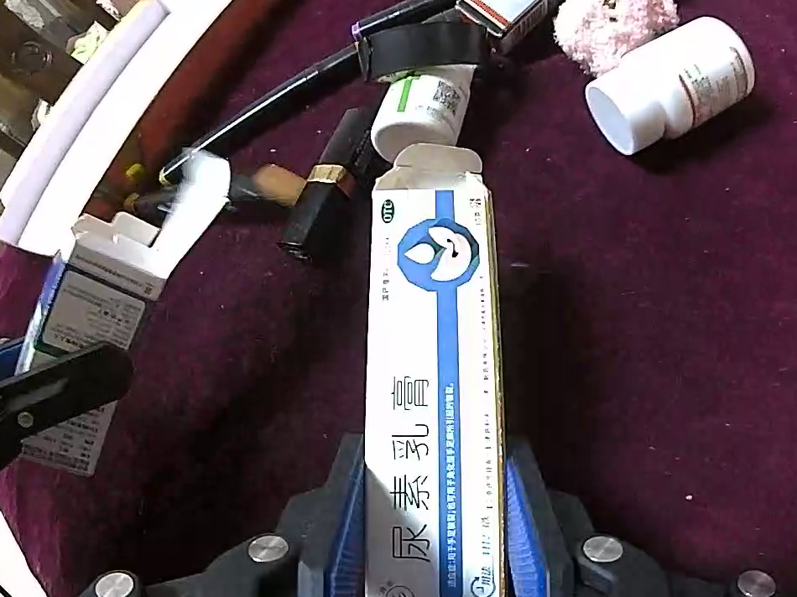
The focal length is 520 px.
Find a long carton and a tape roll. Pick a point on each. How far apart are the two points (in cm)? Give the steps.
Long carton: pixel (432, 408), depth ≈ 11.0 cm
Tape roll: pixel (423, 49), depth ≈ 18.3 cm
Gap across the image ≈ 12.6 cm
Depth gap = 18.3 - 11.0 = 7.3 cm
Total distance = sqrt(gap across the image^2 + depth gap^2) = sqrt(12.6^2 + 7.3^2) = 14.6 cm
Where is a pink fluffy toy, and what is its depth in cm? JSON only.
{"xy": [613, 16], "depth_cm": 17.4}
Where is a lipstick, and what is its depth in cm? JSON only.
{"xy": [327, 186], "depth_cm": 20.7}
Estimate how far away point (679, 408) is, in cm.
13.9
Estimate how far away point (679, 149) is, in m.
0.17
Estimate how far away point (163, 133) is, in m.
0.28
